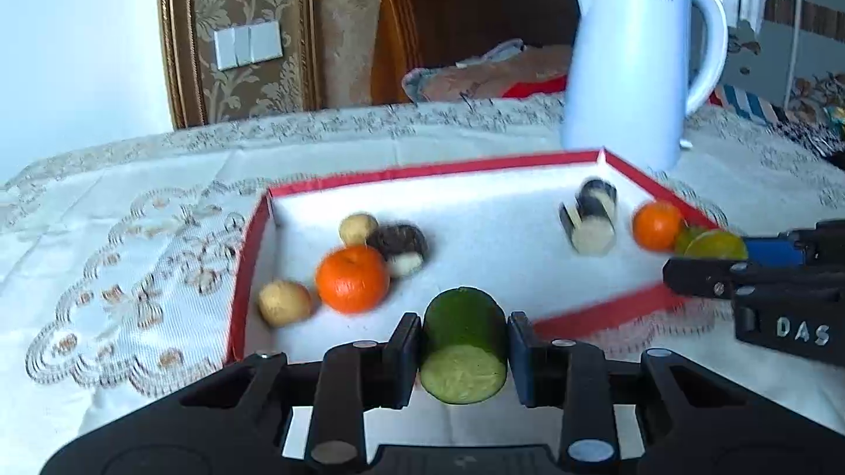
<question>To get to the tangerine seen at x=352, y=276, which way along the depth axis does the wooden headboard seen at x=446, y=10 move, closer to the camera or farther from it?
1) closer
2) farther</question>
<answer>1)</answer>
<question>In terms of width, is the tangerine smaller than 1.1 inches?
1) Yes
2) No</question>
<answer>2)</answer>
<question>In the image, is the tangerine down or up with respect to the wooden headboard seen at x=446, y=10?
1) down
2) up</question>
<answer>1)</answer>
